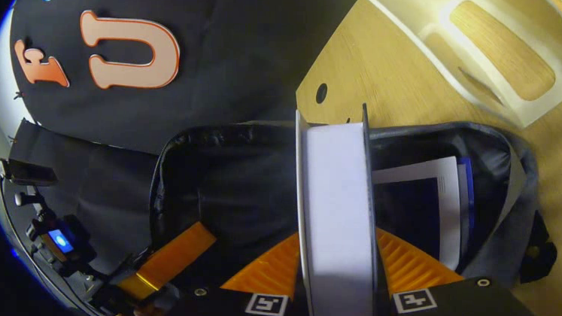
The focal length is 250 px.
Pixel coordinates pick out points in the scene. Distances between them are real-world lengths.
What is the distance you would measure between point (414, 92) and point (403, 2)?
0.147 m

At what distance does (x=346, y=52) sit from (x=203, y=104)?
0.487 m

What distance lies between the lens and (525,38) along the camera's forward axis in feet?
0.378

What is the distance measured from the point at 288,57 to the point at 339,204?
605mm

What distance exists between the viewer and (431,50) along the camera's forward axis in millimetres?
117

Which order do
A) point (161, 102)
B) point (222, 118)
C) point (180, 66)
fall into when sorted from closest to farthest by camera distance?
point (180, 66)
point (161, 102)
point (222, 118)

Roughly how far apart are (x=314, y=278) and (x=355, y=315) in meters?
0.033

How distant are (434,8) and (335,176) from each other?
306mm

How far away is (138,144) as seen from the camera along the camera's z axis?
87.3 centimetres

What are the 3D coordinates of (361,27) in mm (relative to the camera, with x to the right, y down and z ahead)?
(163, -321, 431)

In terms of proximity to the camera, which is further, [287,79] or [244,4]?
[287,79]

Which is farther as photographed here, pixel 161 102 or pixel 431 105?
pixel 161 102

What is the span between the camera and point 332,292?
103 millimetres

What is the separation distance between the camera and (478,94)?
0.105m

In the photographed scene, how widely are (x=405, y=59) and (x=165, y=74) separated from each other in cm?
60.8

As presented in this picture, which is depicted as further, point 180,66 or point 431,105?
point 180,66

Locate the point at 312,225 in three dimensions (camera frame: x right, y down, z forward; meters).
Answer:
(0.015, 0.039, 0.117)

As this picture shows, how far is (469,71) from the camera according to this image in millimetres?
189

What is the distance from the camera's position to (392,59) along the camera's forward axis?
0.337m

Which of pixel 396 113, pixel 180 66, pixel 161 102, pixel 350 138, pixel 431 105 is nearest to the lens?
pixel 350 138

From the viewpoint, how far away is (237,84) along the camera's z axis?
688 millimetres

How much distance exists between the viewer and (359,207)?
0.113 meters

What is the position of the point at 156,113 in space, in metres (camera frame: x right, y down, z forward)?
(-0.438, -0.156, 0.741)
